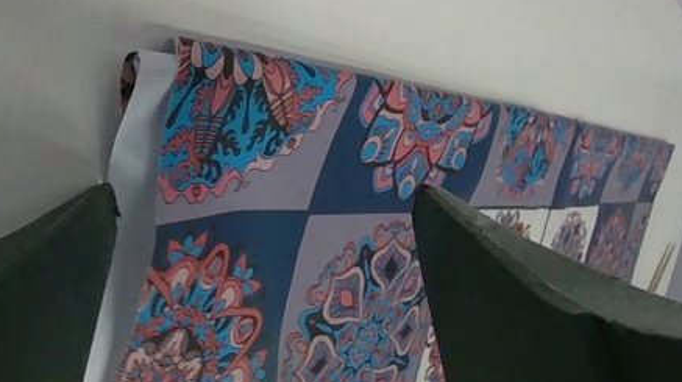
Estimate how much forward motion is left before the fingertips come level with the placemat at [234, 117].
Approx. 3.1 centimetres.
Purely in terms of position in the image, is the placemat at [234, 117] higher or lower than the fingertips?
Higher.
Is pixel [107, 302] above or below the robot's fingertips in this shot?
Below.
